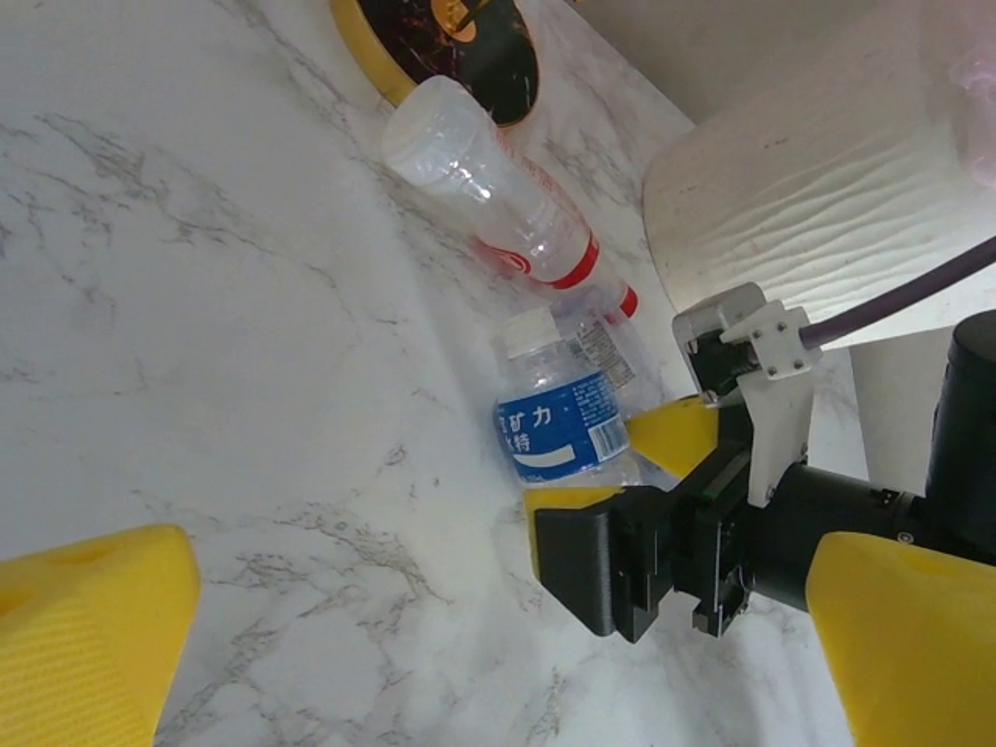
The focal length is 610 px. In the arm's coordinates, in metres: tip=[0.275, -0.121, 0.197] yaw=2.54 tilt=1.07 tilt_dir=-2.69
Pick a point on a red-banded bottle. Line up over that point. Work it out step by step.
Red-banded bottle: at (498, 193)
Spot straight below the gripper: (168, 575)
Error right in the picture ≈ 0.115 m
Error up in the picture ≈ 0.199 m
Picture right, in the arm's axes = (cos(yaw), sin(yaw)) = (cos(2.54), sin(2.54)) = (-0.824, 0.566)
Picture up, in the arm's axes = (-sin(yaw), cos(yaw)) = (-0.566, -0.824)
Move = error right · picture right + error up · picture up = 0.115 · (-0.824, 0.566) + 0.199 · (-0.566, -0.824) = (-0.207, -0.099) m
Goal = tip + move = (0.275, -0.121) + (-0.207, -0.099) = (0.068, -0.220) m
Distance to move = √((-0.207)² + (-0.099)²) = 0.229 m
Already lined up (within 0.02 m)? 0.229 ≥ 0.02, so no
